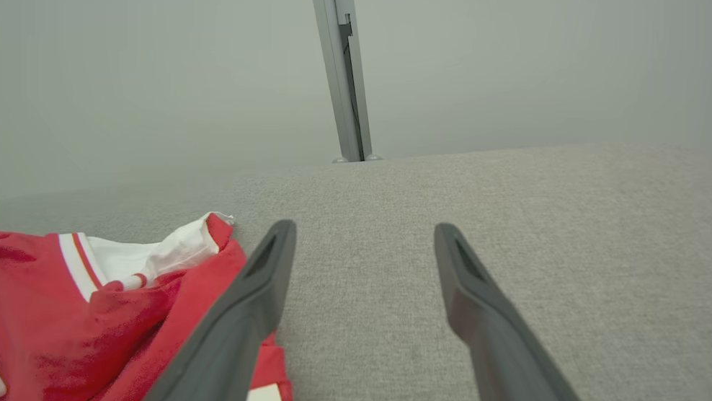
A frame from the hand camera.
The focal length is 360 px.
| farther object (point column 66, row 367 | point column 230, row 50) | Point column 230, row 50. |
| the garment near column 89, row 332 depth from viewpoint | 18 cm. |
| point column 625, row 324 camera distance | 18 cm. |
